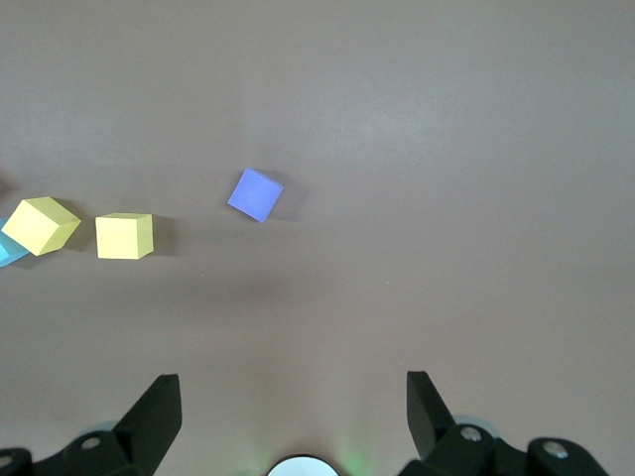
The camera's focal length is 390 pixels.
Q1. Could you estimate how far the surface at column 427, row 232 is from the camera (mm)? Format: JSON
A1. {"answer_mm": 637}

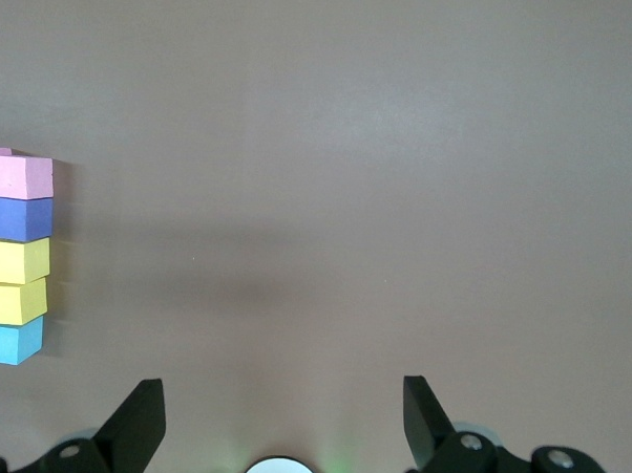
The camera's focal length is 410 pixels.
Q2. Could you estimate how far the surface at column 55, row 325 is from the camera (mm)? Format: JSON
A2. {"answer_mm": 676}

